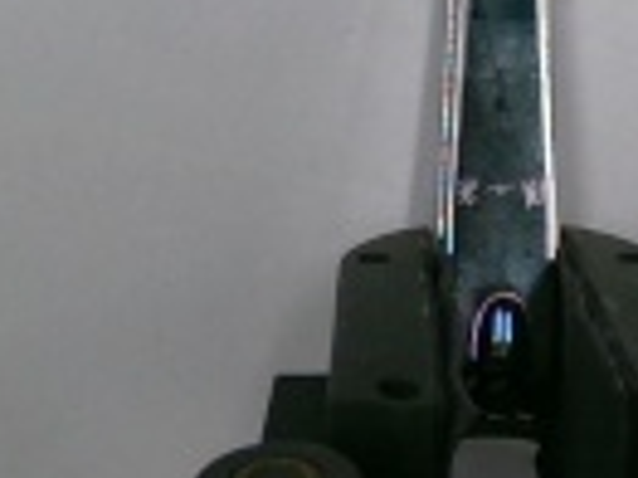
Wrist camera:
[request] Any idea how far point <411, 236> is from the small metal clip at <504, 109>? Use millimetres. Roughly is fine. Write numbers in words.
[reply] fourteen millimetres
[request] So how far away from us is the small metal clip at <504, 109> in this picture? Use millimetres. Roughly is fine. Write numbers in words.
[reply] ninety-six millimetres
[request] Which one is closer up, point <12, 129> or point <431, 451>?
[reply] point <431, 451>
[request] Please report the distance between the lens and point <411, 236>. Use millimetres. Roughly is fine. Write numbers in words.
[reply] ninety-nine millimetres
